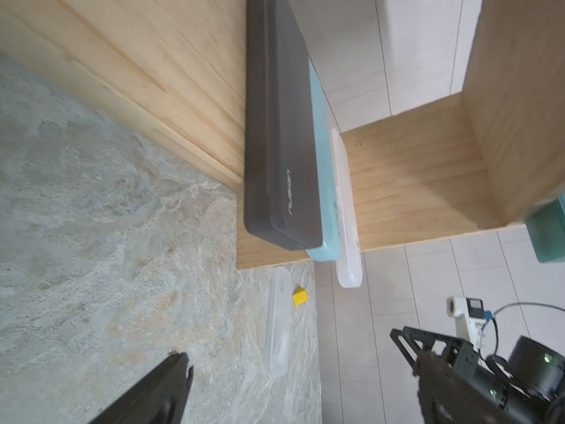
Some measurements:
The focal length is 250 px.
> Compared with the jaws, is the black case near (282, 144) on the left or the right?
left
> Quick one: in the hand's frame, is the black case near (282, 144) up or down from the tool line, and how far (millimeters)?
up by 59 millimeters
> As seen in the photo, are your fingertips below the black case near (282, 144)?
yes
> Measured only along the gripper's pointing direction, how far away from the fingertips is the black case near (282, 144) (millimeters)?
about 95 millimeters
